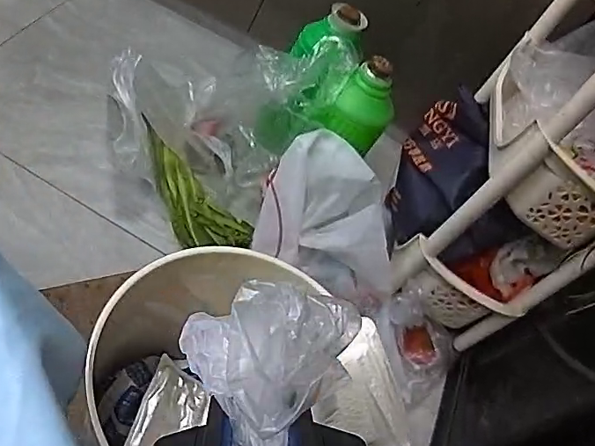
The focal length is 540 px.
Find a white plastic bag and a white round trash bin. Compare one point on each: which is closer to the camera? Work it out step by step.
White plastic bag: pixel (323, 201), depth ≈ 84.6 cm
White round trash bin: pixel (132, 309), depth ≈ 36.0 cm
Depths: 36.0 < 84.6
Closer to the camera: white round trash bin
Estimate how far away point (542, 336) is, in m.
0.815
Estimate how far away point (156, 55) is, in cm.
116.9
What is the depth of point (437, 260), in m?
0.839
